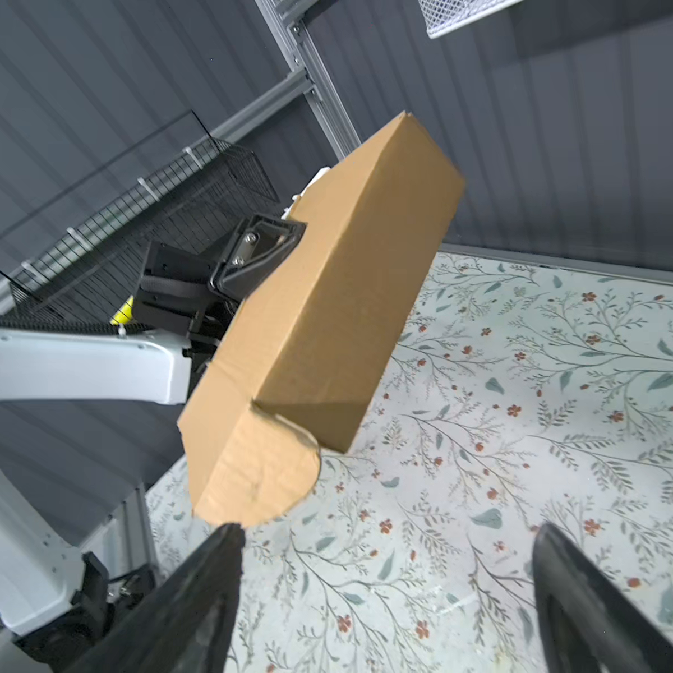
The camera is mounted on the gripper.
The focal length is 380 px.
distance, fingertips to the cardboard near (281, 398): 8.2 cm
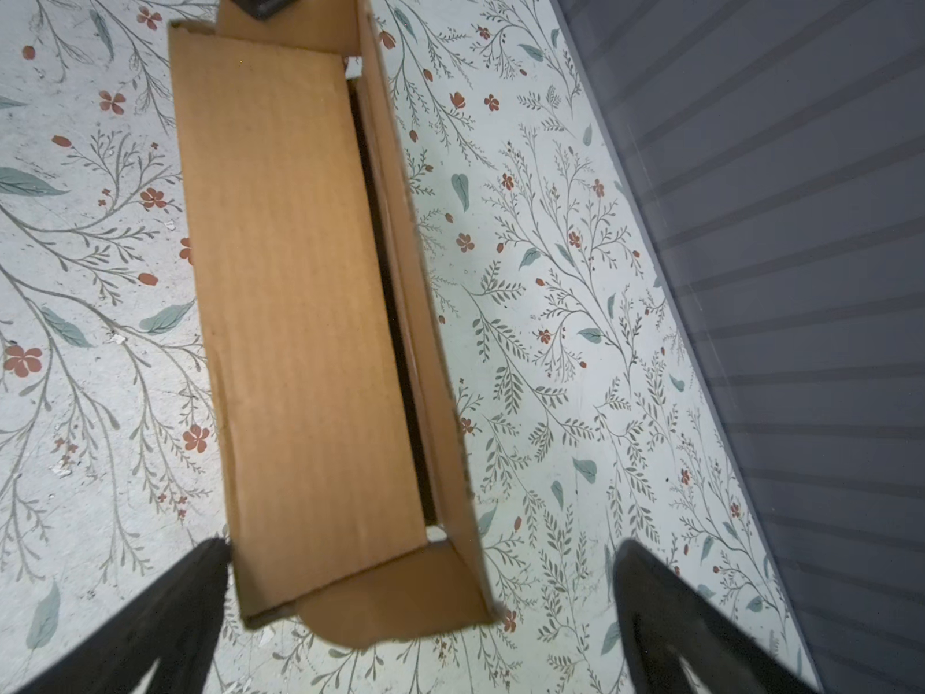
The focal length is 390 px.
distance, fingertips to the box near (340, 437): 3.4 cm
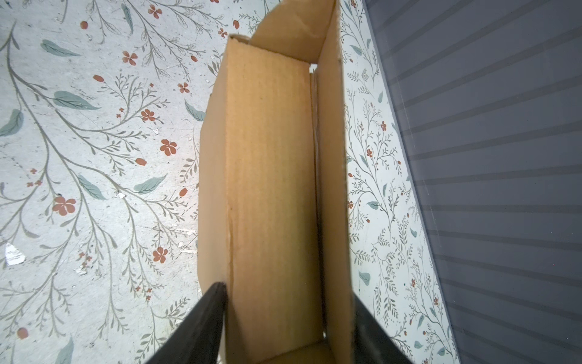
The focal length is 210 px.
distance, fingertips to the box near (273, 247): 2.0 cm
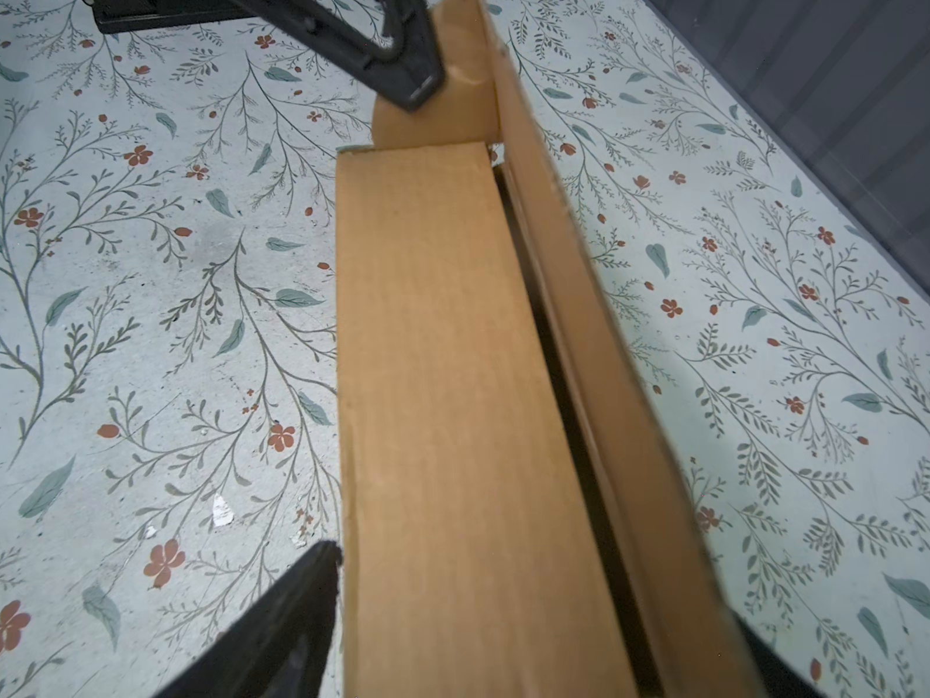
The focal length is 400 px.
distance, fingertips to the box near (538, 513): 2.8 cm
